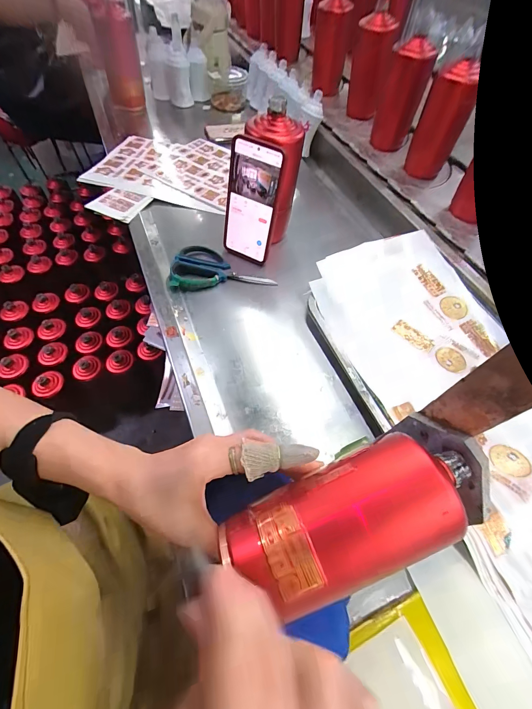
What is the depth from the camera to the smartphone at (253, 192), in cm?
47.4
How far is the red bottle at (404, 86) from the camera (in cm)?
68.5
